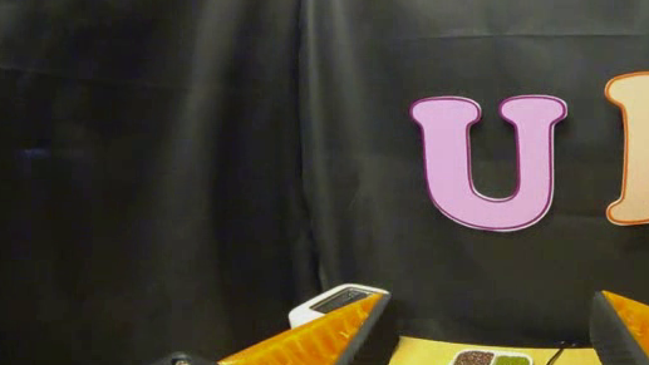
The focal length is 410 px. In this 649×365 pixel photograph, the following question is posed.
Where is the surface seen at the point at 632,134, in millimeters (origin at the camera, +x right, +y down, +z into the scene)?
(504, -77, 518)

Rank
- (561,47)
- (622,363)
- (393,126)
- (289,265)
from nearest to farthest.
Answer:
(622,363) → (561,47) → (393,126) → (289,265)

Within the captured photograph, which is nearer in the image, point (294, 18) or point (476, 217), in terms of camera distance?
point (476, 217)

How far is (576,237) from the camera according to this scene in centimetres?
63.0

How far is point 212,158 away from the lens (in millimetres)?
801

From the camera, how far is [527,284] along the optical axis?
2.310 ft

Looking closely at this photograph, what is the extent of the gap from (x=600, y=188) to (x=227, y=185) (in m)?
0.727

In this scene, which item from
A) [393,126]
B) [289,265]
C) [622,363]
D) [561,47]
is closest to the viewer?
[622,363]

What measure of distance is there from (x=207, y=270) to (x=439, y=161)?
536 mm

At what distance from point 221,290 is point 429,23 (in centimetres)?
75.2

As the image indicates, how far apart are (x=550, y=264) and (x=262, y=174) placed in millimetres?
637

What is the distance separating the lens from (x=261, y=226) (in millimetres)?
903

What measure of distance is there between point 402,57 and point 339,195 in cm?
37.6

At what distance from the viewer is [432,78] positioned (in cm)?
74.0

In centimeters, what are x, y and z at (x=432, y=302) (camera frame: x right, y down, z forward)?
(21.4, 30.7, 83.8)

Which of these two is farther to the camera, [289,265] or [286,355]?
[289,265]

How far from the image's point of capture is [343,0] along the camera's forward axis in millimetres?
844

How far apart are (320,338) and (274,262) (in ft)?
2.693

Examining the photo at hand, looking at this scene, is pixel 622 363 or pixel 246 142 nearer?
pixel 622 363

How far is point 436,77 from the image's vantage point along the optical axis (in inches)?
28.92

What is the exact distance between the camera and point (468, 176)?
2.389ft

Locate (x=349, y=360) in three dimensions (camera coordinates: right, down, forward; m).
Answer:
(0.002, 0.061, 0.113)

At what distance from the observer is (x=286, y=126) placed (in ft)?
3.139
